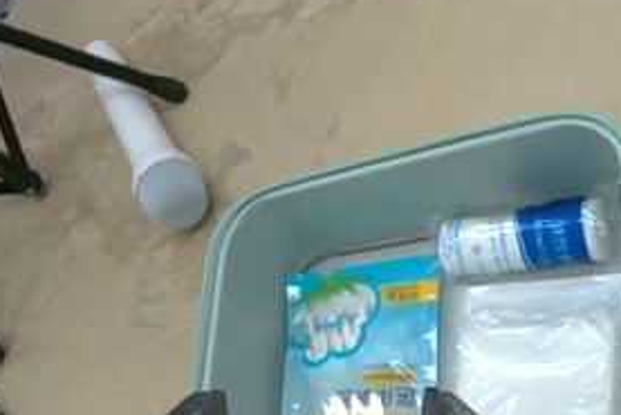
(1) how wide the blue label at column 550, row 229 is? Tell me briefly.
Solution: Somewhere near 3.0 centimetres.
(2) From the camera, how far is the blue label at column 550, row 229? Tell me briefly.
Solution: Somewhere near 42.5 centimetres.
